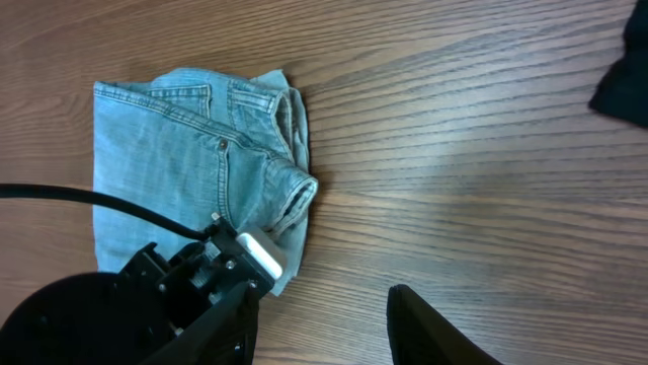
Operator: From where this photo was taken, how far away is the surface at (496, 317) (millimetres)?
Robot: 257 millimetres
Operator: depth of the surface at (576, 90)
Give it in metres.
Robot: 0.221 metres
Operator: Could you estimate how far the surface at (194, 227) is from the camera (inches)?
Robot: 13.7 inches
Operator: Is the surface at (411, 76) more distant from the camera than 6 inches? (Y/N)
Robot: Y
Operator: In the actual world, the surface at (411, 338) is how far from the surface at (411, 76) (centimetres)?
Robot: 23.0 centimetres
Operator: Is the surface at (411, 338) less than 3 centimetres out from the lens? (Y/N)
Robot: N
